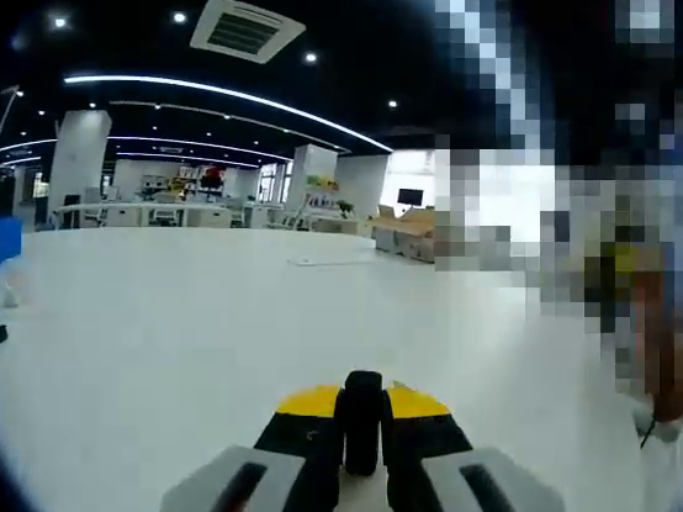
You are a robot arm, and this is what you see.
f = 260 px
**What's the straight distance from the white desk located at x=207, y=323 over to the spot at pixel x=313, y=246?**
around 64.7 centimeters

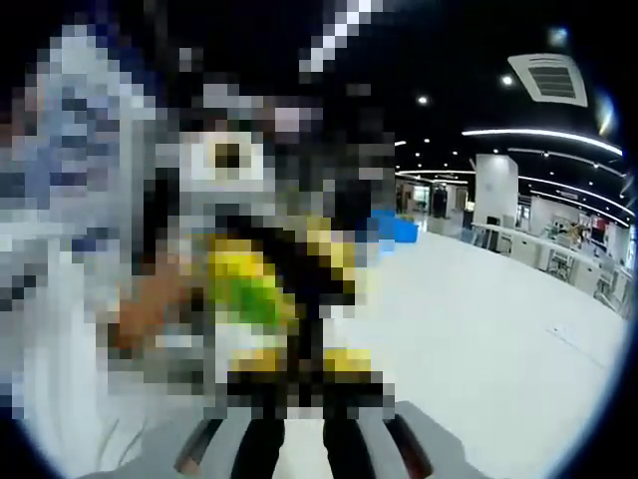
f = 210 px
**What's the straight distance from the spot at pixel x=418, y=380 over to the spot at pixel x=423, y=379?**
around 0.8 centimeters

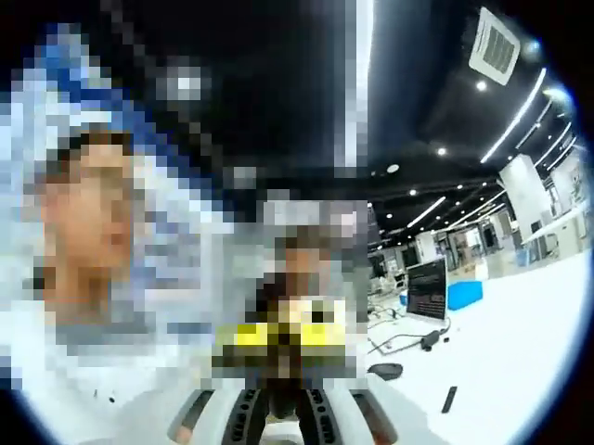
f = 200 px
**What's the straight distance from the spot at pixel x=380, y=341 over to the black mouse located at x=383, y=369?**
around 27.4 centimeters

